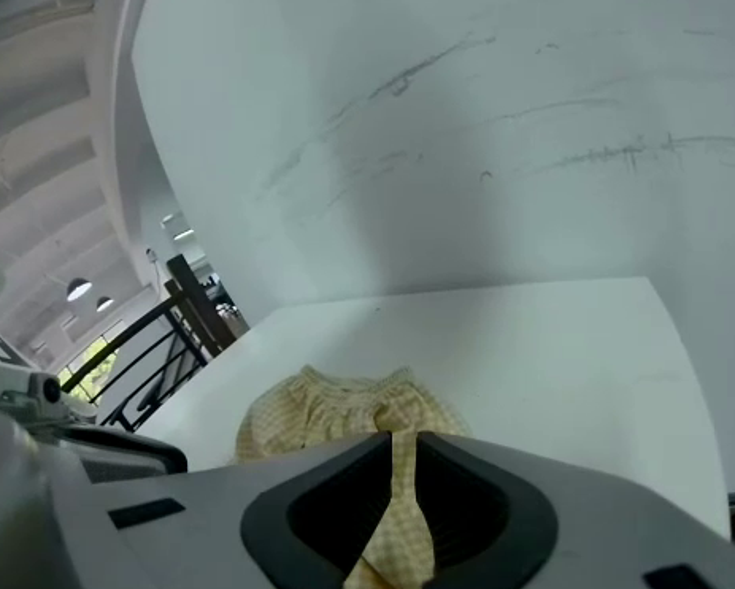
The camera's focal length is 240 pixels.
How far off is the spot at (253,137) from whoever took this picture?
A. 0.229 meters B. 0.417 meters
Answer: B. 0.417 meters
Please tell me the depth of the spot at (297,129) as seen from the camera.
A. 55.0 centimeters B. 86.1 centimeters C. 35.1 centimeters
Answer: C. 35.1 centimeters
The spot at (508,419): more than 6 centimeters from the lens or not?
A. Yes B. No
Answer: A. Yes
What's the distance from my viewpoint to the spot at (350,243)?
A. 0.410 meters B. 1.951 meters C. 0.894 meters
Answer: A. 0.410 meters
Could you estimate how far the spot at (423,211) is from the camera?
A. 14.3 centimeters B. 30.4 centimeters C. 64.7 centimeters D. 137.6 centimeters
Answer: B. 30.4 centimeters
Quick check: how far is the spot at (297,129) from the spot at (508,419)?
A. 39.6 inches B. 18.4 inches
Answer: B. 18.4 inches
